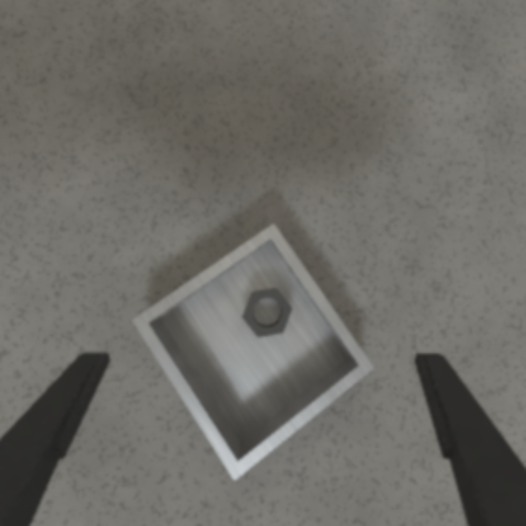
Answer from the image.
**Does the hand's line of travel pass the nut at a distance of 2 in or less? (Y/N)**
N

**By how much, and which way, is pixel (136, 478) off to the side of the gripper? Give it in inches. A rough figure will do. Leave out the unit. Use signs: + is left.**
+3

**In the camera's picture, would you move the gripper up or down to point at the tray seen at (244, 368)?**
down

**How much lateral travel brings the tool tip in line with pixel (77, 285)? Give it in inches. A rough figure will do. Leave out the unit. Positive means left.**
+5

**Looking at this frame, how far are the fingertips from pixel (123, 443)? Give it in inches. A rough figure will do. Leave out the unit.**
6

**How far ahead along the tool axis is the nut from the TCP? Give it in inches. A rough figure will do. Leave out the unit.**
3

